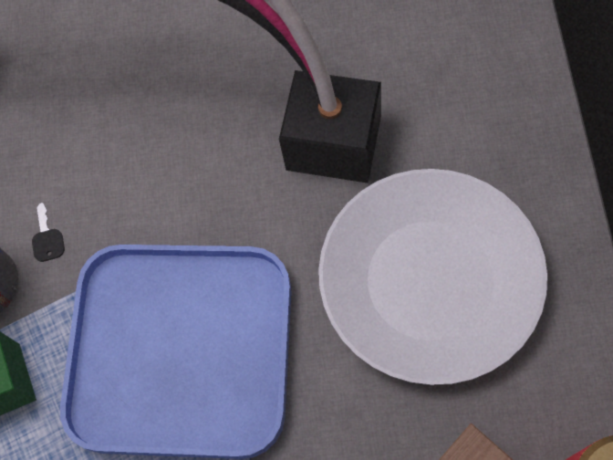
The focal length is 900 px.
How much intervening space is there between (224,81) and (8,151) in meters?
0.200

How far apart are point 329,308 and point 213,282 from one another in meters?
0.100

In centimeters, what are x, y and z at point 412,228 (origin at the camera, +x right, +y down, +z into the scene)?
(8.6, -0.1, 72.9)

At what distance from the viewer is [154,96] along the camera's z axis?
79.5 cm

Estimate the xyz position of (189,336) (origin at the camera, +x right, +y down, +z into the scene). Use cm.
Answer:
(-9.3, 8.4, 70.9)

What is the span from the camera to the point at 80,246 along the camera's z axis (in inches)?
29.48

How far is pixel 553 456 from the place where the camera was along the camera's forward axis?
26.07 inches

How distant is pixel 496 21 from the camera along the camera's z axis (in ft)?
2.611

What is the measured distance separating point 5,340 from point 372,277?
289 millimetres

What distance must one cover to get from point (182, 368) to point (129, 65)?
0.285 metres

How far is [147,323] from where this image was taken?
2.347 ft

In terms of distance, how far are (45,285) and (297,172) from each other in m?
0.229

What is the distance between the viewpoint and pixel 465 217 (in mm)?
724

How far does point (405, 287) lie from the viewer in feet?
2.335

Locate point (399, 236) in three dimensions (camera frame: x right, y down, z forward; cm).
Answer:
(7.5, 0.6, 72.7)

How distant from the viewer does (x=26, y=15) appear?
0.836 metres

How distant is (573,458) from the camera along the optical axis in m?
0.574

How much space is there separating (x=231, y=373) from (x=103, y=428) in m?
0.106
